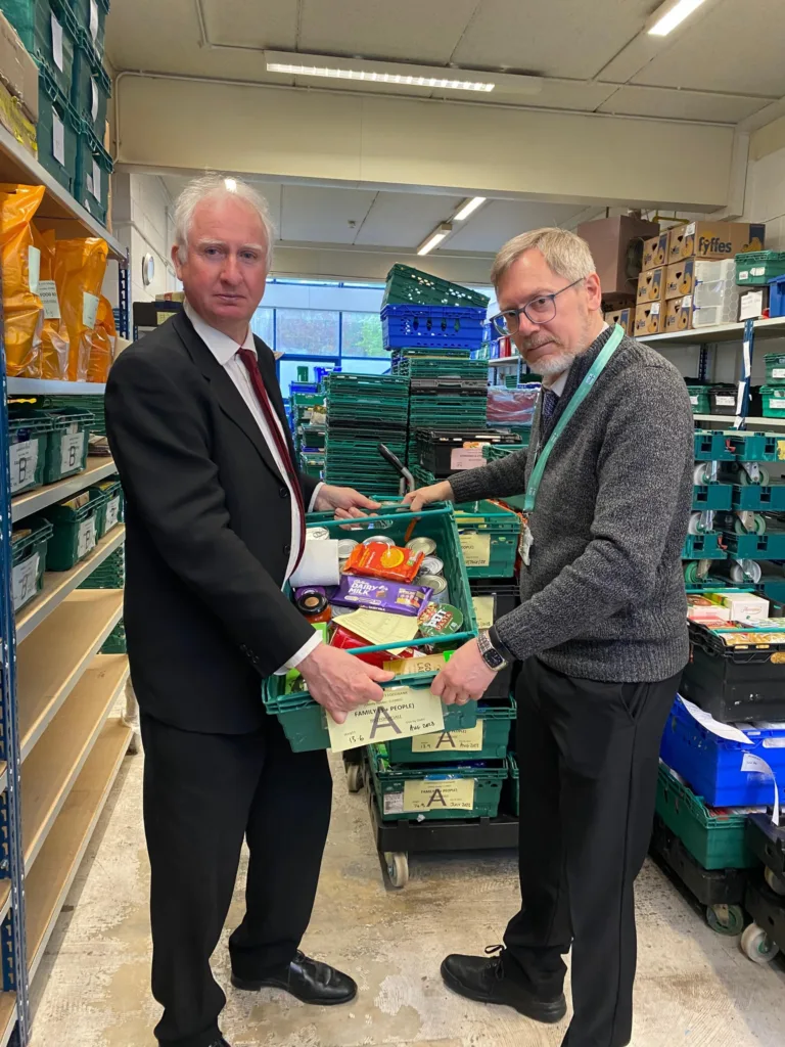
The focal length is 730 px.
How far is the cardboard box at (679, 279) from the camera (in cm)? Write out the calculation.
Endpoints: (679, 262), (679, 297)
Physical span ≈ 25.2 cm
Span in pixels = 297 - 262 = 35 px
Depth = focal length × physical span / span in pixels = 730 × 25.2 / 35 = 525.6 cm
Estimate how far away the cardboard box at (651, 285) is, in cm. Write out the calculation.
Endpoints: (651, 269), (651, 301)
Physical span ≈ 24.8 cm
Span in pixels = 301 - 269 = 32 px
Depth = focal length × physical span / span in pixels = 730 × 24.8 / 32 = 565.8 cm
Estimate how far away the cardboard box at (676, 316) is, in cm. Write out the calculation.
Endpoints: (678, 297), (678, 332)
Physical span ≈ 24.6 cm
Span in pixels = 332 - 297 = 35 px
Depth = focal length × physical span / span in pixels = 730 × 24.6 / 35 = 513.1 cm
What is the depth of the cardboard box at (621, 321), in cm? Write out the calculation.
Endpoints: (604, 318), (634, 318)
Physical span ≈ 24.4 cm
Span in pixels = 634 - 604 = 30 px
Depth = focal length × physical span / span in pixels = 730 × 24.4 / 30 = 593.7 cm
